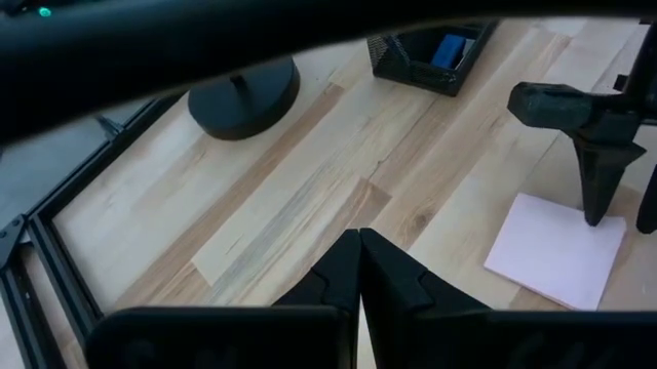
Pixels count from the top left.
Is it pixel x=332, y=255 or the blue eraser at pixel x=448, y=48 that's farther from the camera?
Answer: blue eraser at pixel x=448, y=48
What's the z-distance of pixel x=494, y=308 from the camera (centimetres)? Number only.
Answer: 25.9
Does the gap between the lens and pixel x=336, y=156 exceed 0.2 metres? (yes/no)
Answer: Yes.
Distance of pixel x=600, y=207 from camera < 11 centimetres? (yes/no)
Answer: No.
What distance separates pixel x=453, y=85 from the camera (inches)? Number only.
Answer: 13.9
